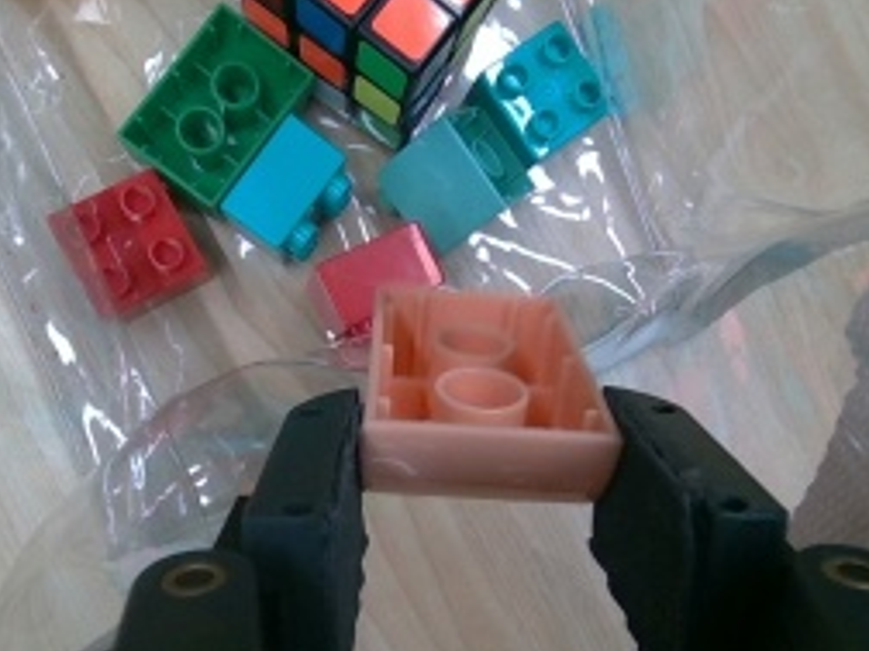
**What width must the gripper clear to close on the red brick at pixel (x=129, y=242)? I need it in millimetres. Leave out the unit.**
32

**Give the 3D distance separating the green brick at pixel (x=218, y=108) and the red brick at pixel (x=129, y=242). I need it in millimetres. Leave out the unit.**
46

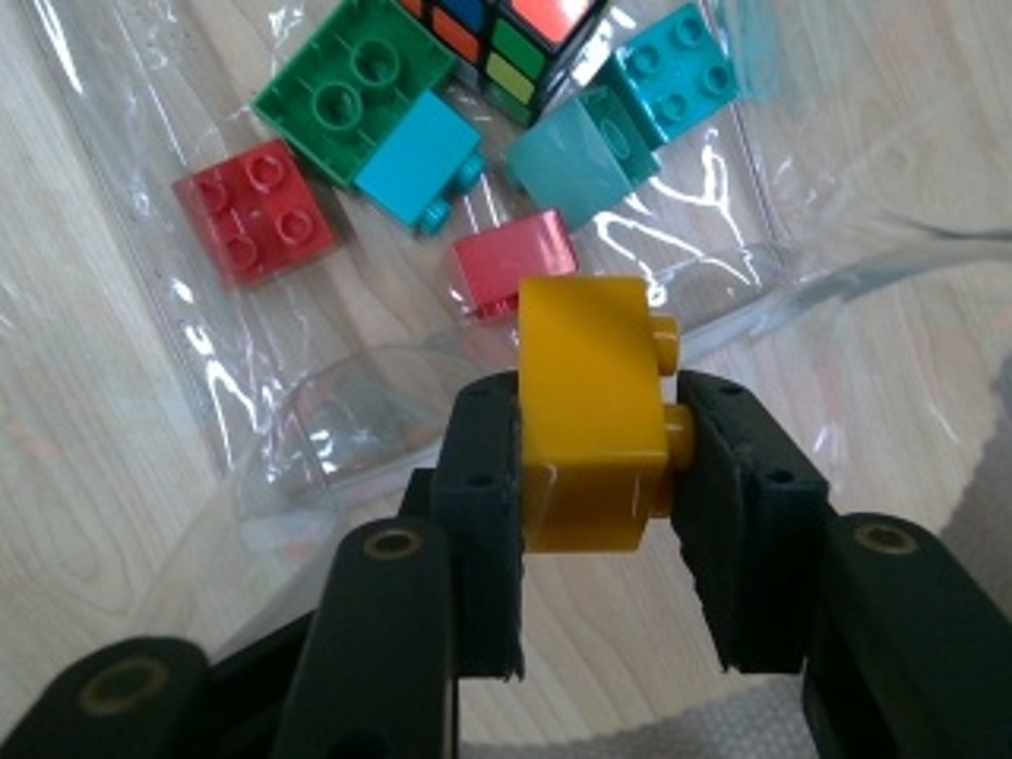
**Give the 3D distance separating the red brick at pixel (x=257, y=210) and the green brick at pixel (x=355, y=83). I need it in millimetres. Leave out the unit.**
44

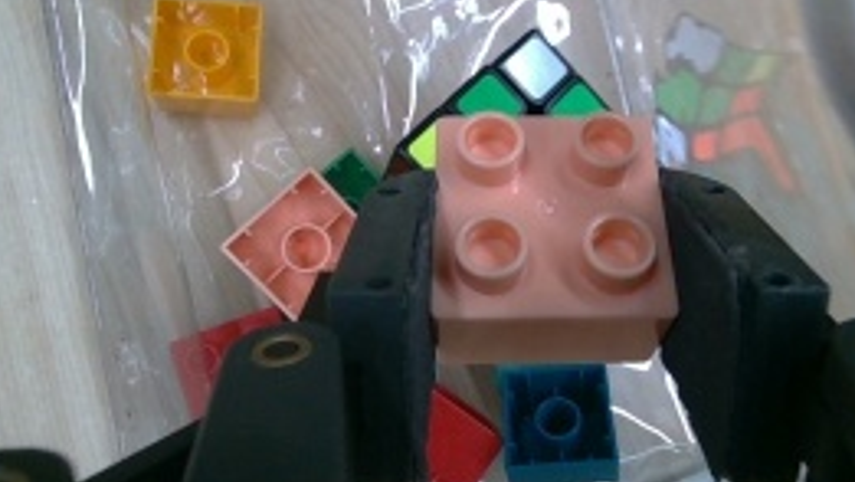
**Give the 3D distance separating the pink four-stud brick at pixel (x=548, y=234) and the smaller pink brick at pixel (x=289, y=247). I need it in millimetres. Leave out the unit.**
118

